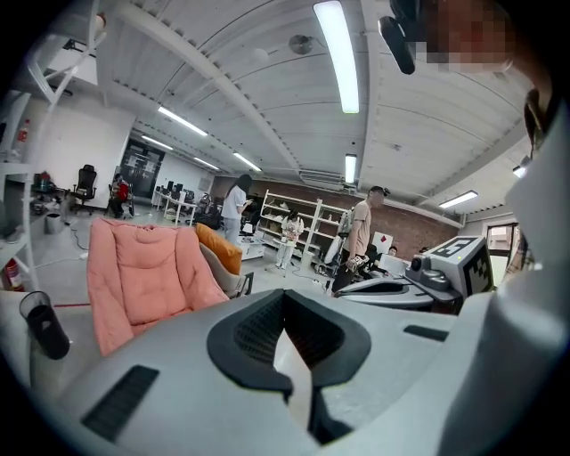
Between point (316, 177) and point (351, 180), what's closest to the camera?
Point (351, 180).
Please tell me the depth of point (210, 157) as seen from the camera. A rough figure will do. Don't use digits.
Four hundred seventy centimetres.
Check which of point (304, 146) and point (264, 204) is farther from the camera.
Point (264, 204).
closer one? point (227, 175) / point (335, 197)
Point (335, 197).
